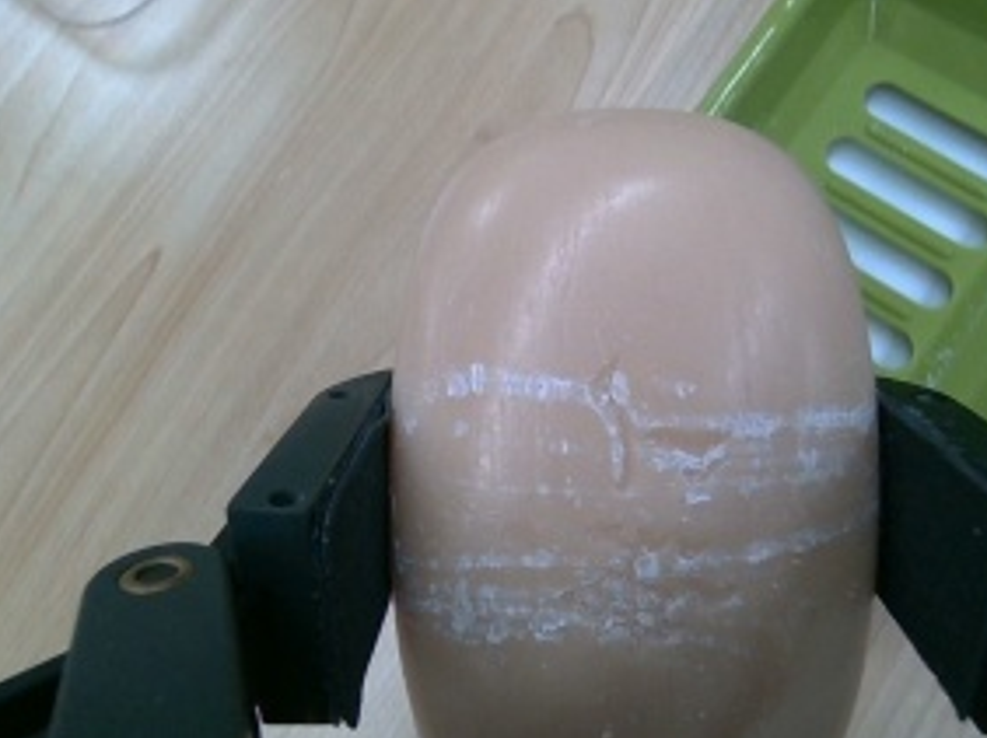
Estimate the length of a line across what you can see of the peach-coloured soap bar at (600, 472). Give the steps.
Actual span ≈ 5.1 cm
Opposite edges: (393, 472), (876, 472)
Span in pixels = 876 - 393 = 483 px
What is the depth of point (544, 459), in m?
0.071
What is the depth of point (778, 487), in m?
0.072
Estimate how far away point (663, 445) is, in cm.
7.0
